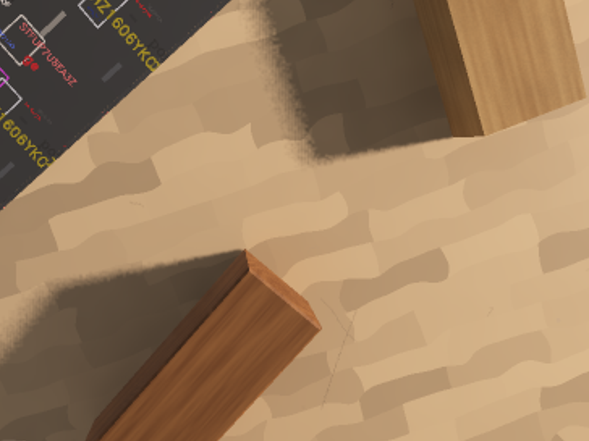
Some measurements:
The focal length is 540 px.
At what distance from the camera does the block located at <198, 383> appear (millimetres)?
Approx. 192 millimetres
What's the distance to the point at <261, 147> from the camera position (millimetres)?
Approx. 220 millimetres
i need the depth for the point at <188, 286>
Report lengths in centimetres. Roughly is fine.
Approx. 22 centimetres
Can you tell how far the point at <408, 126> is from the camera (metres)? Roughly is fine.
Approx. 0.23 metres
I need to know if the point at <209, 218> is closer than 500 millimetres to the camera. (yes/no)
Yes
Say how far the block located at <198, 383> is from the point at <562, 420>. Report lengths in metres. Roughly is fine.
Approx. 0.17 metres
